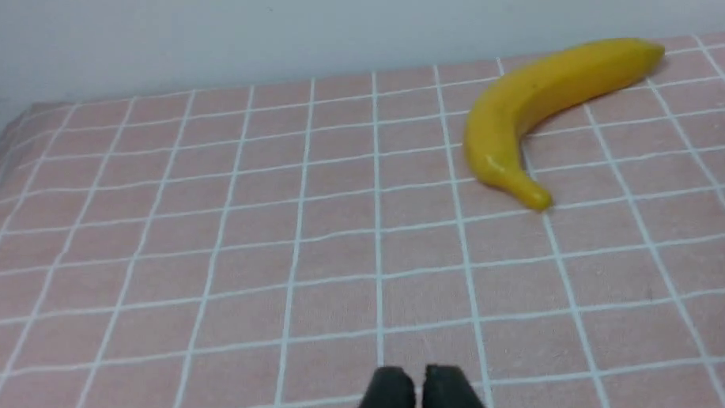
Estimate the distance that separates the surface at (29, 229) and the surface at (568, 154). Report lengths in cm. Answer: 33.5 centimeters
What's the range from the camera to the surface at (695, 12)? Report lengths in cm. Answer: Looks like 53.4 centimeters.
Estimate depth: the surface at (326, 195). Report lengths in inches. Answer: I'd say 17.3 inches.
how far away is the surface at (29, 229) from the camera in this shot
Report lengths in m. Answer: Around 0.454 meters.
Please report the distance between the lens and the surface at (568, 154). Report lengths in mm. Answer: I'd say 438 millimeters.
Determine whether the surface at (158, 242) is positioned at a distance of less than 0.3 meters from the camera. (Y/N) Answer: N
